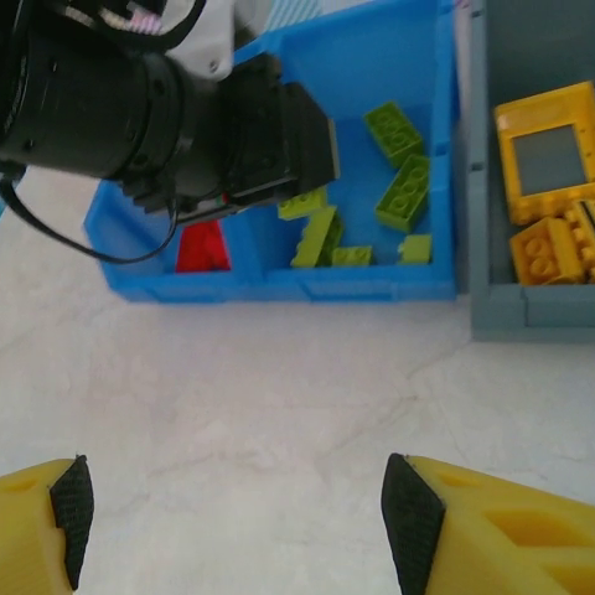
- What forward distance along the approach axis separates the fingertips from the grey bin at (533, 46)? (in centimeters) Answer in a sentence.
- Only counting the approach direction, the grey bin at (533, 46) is forward of the fingertip plane by 35.9 centimeters.
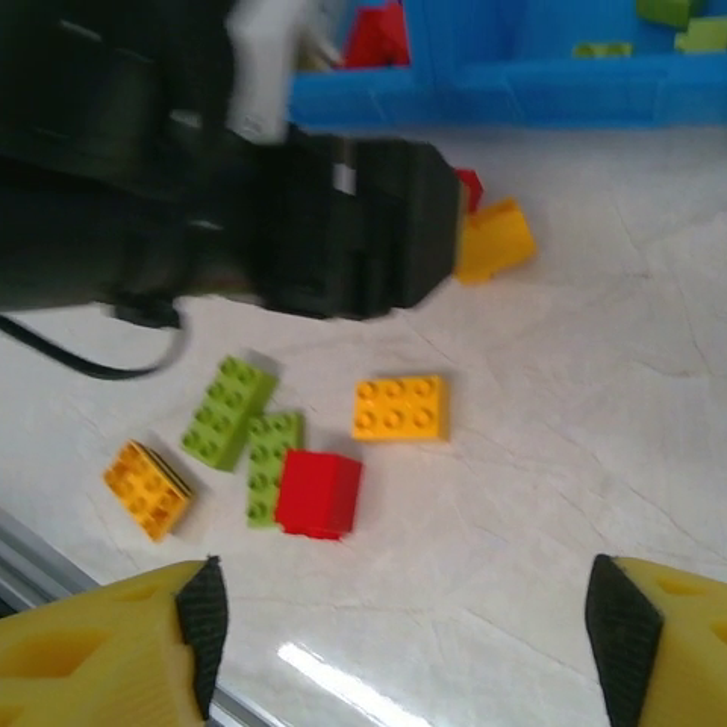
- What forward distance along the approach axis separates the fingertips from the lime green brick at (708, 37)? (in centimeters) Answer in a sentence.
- Only counting the approach direction, the lime green brick at (708, 37) is forward of the fingertip plane by 26.2 centimeters.
